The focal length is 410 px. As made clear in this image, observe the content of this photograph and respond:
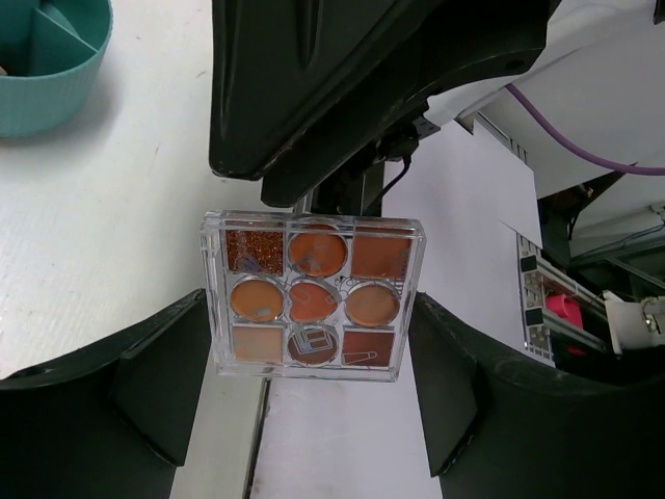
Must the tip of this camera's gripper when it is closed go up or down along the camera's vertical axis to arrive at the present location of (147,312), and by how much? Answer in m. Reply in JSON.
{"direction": "down", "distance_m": 0.033}

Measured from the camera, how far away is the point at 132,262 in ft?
1.131

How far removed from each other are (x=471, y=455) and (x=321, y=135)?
109mm

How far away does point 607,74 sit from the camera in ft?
2.496

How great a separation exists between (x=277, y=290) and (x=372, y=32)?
3.18 inches

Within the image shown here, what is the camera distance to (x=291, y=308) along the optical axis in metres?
0.140

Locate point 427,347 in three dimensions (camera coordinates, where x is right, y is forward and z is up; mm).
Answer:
(30, 119, -27)

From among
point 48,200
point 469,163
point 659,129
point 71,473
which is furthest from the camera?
point 659,129

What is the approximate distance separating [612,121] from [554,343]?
0.485 m

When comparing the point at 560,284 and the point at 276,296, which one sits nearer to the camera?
the point at 276,296

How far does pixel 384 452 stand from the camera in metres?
0.448

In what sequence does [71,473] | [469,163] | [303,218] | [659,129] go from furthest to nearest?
[659,129] > [469,163] > [303,218] > [71,473]

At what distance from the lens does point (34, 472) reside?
2.45 inches

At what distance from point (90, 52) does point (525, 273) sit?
2.459 ft

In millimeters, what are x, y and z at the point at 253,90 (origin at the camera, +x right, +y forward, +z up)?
(-18, 103, 41)

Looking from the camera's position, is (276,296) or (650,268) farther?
(650,268)

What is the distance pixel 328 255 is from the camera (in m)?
0.130

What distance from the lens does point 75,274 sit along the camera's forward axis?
316 mm

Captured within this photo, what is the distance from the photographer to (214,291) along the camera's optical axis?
13.7 cm

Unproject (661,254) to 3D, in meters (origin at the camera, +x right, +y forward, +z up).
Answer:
(1.838, 2.202, -0.003)

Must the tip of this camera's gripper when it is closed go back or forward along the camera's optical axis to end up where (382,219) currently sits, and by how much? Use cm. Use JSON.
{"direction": "back", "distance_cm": 2.0}

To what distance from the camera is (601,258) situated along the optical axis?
7.041 feet

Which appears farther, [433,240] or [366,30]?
[433,240]

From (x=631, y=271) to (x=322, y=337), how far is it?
9.103 feet

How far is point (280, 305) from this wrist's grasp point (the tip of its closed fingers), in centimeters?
1.4

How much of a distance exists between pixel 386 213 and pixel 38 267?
0.407 metres

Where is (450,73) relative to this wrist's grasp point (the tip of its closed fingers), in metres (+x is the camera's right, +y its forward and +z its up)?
(0.052, 0.002, 0.084)
